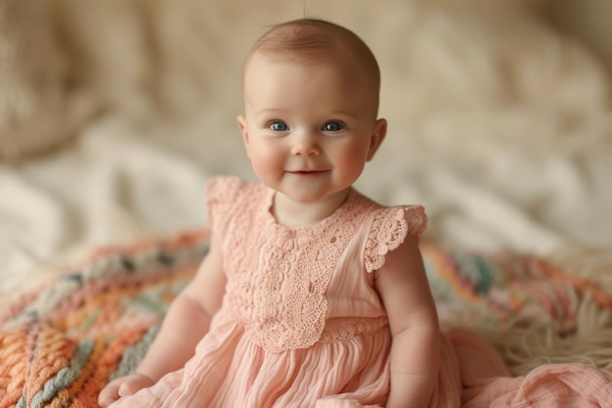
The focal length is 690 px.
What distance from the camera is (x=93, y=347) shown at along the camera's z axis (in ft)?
3.19

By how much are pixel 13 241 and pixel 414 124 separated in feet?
3.43

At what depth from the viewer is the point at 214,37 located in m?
2.01

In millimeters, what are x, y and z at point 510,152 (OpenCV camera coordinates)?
(507, -128, 1720)

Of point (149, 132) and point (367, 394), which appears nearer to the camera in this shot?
point (367, 394)

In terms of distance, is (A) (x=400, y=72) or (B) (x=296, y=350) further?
(A) (x=400, y=72)

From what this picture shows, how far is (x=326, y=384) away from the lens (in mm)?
762

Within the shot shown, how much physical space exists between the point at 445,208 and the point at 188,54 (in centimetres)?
90

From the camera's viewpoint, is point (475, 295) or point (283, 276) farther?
point (475, 295)

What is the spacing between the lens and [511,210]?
1482 millimetres

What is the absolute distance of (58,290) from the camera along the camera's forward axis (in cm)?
110

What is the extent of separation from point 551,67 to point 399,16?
0.44 metres

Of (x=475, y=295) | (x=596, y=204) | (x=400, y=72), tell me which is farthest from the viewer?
(x=400, y=72)

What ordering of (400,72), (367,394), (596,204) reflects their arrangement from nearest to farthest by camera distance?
1. (367,394)
2. (596,204)
3. (400,72)

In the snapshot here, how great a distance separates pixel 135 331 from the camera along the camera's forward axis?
1.02 meters

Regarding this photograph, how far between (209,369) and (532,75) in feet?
4.64

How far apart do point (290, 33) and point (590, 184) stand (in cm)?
110

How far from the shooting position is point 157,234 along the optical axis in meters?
1.39

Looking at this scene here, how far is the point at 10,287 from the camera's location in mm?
1158

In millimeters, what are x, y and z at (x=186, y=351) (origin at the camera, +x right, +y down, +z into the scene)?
(-153, 188, 886)

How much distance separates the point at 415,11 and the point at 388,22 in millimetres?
83

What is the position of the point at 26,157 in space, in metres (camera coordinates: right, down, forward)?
(-0.67, -0.11, 1.67)

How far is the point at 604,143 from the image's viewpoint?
174 cm
